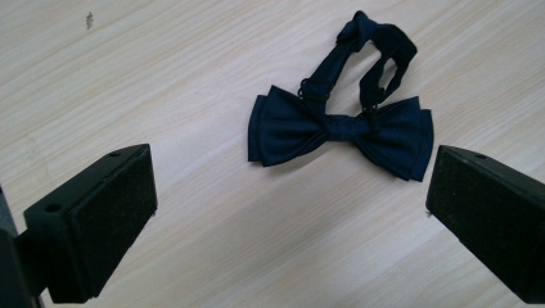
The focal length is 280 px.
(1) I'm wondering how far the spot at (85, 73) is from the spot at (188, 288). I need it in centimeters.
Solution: The distance is about 17.9 centimeters.
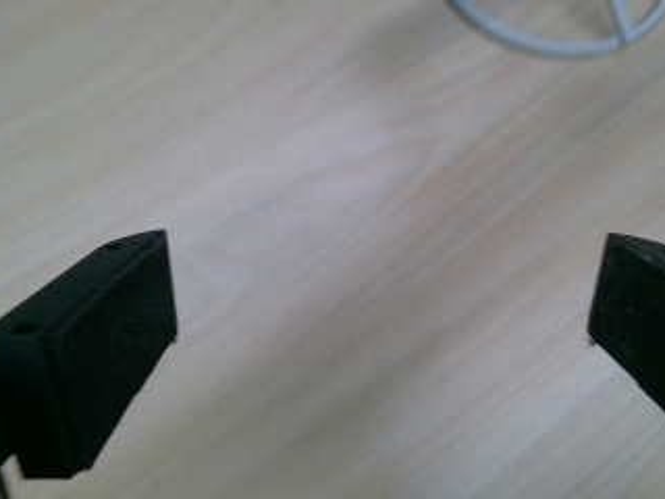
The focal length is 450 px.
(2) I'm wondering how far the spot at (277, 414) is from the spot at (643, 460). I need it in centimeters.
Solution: The distance is about 15.2 centimeters.
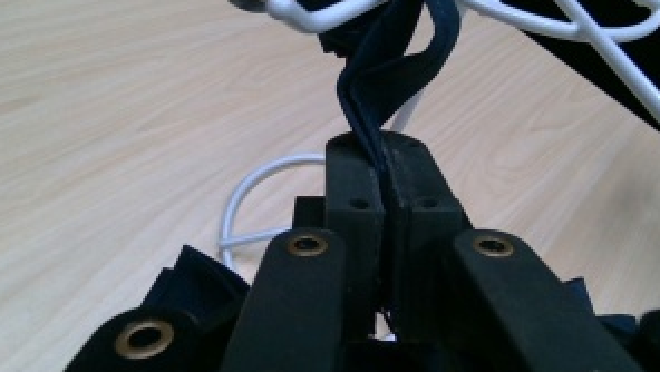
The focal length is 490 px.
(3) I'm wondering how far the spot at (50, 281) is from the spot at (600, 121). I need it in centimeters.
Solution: The distance is about 48.3 centimeters.
